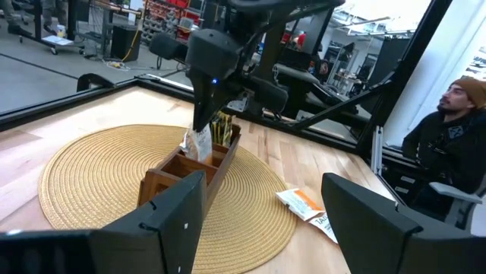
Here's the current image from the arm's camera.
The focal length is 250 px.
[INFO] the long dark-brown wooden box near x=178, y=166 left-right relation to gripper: left
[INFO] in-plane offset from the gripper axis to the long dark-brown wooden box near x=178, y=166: left 10.8 cm, down 10.3 cm
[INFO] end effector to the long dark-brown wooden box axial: 22.6 cm
